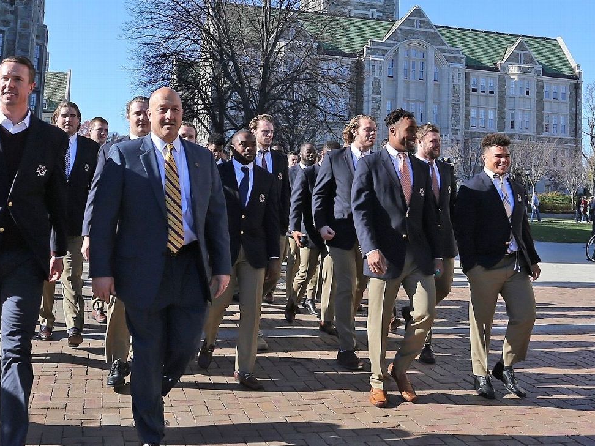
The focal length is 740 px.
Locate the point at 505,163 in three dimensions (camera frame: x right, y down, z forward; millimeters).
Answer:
(1685, -485, 5913)

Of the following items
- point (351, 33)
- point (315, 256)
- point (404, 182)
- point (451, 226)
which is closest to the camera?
point (404, 182)

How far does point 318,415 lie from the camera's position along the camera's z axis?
5033 millimetres

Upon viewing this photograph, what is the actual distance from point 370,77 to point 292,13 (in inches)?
1743

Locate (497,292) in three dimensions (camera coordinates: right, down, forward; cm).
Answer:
(160, 55, 585)

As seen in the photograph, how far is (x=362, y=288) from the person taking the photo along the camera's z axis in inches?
299

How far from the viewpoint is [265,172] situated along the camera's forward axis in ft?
20.5

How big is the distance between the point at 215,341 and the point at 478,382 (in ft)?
8.37

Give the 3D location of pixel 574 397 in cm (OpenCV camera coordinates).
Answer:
(218, 137, 573)

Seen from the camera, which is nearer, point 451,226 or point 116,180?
point 116,180

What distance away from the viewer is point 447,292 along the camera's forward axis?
733 centimetres

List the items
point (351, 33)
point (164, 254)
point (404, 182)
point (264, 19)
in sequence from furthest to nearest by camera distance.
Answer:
point (351, 33) > point (264, 19) > point (404, 182) > point (164, 254)

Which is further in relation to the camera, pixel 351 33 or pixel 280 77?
pixel 351 33

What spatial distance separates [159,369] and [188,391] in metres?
1.61

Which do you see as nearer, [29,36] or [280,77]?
[280,77]

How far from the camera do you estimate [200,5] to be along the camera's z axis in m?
29.9

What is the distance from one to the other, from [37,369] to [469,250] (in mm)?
3671

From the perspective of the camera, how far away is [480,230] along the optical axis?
5839mm

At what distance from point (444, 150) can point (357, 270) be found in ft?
208

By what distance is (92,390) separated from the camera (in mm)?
5544

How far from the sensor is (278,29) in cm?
3087

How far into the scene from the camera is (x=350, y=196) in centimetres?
689

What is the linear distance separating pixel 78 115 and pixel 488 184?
3909mm
